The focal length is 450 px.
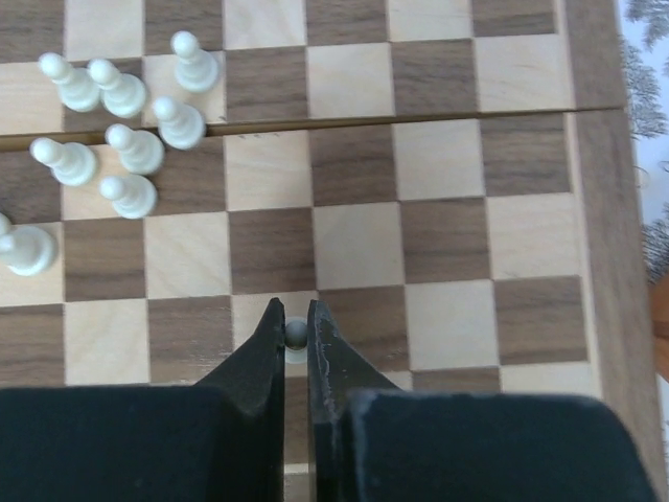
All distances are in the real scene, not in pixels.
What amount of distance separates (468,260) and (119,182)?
120 millimetres

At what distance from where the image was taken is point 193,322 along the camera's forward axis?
157mm

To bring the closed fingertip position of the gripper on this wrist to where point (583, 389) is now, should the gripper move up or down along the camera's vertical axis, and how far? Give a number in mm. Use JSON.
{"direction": "down", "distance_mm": 28}

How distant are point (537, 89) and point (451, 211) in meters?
0.055

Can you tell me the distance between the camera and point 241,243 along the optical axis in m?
0.160

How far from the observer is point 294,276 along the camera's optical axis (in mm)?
160

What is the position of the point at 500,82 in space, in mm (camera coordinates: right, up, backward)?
(60, 61, -169)

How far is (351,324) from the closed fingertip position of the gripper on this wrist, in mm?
21

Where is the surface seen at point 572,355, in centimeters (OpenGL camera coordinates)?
(8.2, -3.6, -16.1)

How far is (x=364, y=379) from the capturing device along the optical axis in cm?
8.3

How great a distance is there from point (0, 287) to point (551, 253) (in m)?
0.198

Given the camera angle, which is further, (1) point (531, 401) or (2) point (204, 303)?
(2) point (204, 303)

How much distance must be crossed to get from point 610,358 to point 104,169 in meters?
0.192

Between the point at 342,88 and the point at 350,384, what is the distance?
0.120m

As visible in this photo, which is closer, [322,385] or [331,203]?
[322,385]

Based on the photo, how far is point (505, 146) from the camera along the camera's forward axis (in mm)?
166

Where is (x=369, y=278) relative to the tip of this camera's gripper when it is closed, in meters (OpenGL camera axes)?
(0.024, 0.010, -0.012)

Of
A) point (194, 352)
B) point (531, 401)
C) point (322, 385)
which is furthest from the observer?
point (194, 352)

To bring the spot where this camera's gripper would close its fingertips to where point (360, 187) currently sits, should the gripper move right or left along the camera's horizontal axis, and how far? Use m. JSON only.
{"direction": "right", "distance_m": 0.020}

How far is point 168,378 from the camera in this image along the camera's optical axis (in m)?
0.155

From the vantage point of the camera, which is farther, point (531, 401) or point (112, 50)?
point (112, 50)

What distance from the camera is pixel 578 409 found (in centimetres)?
3.4

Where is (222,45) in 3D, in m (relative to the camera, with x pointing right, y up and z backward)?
(-0.042, 0.077, -0.166)

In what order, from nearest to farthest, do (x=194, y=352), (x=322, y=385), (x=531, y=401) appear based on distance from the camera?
1. (x=531, y=401)
2. (x=322, y=385)
3. (x=194, y=352)

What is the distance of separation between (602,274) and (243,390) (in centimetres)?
14.1

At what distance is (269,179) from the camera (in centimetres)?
16.2

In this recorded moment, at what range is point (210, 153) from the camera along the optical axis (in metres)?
0.162
